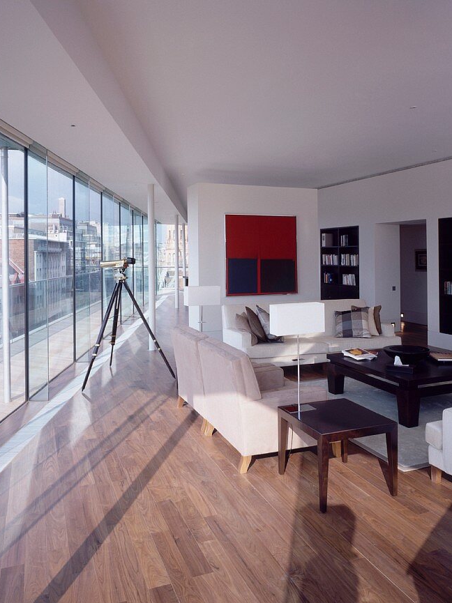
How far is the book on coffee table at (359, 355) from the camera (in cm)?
522.3
